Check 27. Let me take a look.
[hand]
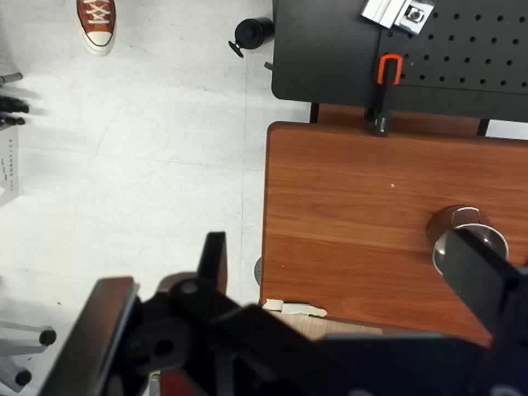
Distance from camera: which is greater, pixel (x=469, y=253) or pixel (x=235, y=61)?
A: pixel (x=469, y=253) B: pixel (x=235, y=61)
B: pixel (x=235, y=61)

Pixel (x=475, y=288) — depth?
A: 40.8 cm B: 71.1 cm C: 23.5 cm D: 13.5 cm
D: 13.5 cm

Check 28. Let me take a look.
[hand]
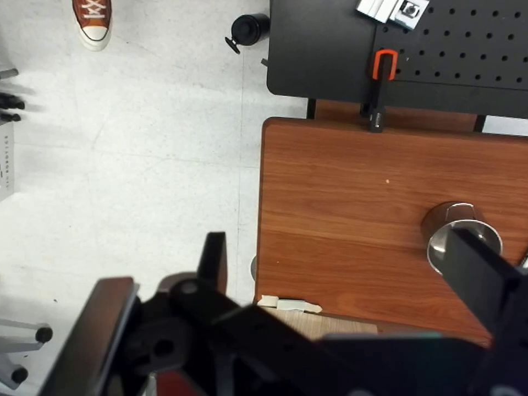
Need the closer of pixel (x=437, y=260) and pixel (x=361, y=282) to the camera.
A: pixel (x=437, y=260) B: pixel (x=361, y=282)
A: pixel (x=437, y=260)

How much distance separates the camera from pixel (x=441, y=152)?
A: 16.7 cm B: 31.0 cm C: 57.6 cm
C: 57.6 cm

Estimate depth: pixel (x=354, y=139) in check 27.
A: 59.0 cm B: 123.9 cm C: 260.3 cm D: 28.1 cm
A: 59.0 cm

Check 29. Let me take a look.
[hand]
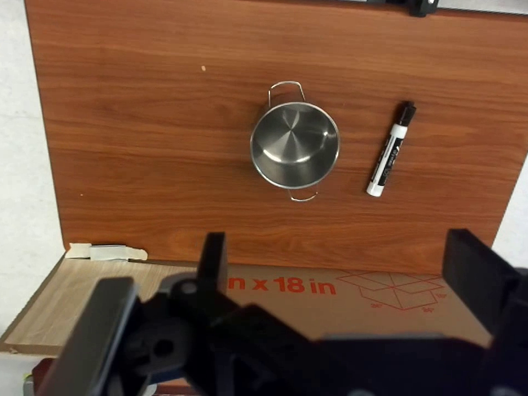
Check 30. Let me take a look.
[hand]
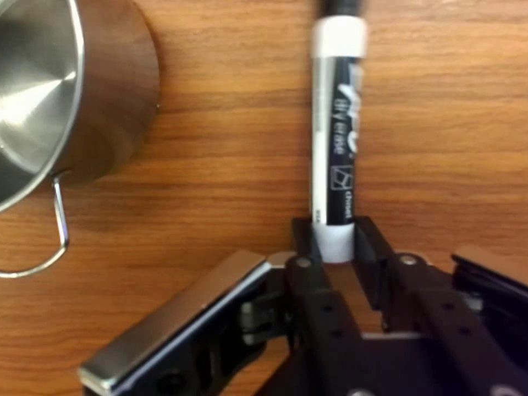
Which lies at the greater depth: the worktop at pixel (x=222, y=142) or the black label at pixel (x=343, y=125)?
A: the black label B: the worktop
B: the worktop

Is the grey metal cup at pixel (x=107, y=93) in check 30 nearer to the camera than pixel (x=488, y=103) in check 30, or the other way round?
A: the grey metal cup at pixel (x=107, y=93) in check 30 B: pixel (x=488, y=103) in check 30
A: the grey metal cup at pixel (x=107, y=93) in check 30

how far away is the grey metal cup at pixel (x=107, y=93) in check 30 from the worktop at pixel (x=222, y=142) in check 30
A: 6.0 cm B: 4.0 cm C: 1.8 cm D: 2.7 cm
A: 6.0 cm

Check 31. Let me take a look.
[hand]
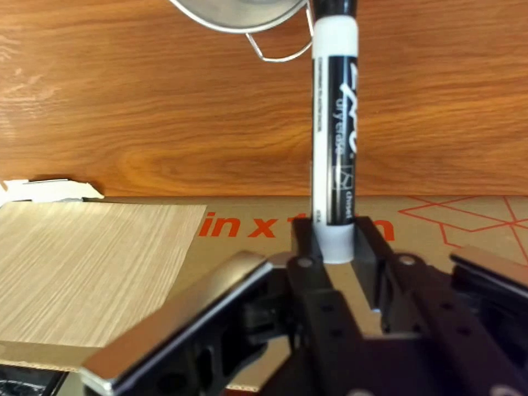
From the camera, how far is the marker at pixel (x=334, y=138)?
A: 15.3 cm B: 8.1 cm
A: 15.3 cm

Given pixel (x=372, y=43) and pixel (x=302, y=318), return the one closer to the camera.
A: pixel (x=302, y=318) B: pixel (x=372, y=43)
A: pixel (x=302, y=318)

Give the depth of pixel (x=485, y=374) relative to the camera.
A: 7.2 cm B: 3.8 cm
A: 7.2 cm

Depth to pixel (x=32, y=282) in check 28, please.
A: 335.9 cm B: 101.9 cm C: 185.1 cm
C: 185.1 cm

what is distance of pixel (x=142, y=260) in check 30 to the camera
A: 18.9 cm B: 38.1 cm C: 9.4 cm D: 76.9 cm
A: 18.9 cm

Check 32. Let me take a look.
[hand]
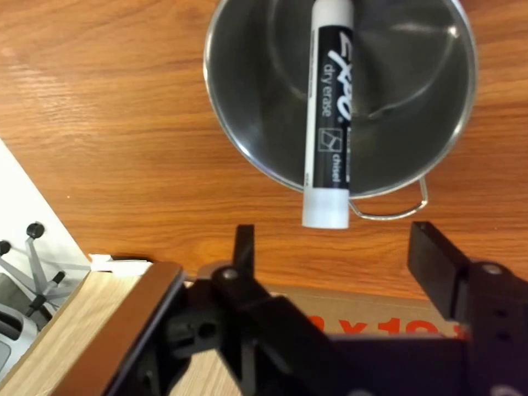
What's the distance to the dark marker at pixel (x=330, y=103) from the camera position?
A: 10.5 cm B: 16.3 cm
B: 16.3 cm

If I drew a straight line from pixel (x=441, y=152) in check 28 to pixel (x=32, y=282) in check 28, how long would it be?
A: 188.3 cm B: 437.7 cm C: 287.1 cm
A: 188.3 cm

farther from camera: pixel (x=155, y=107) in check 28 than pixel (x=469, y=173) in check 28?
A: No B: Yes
B: Yes

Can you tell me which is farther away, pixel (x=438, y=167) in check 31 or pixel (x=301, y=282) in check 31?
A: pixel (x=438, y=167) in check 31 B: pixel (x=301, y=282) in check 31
A: pixel (x=438, y=167) in check 31

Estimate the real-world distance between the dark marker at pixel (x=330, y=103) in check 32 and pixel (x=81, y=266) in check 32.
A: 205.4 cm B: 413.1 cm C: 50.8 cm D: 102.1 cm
A: 205.4 cm

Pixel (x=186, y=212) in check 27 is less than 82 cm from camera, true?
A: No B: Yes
A: No

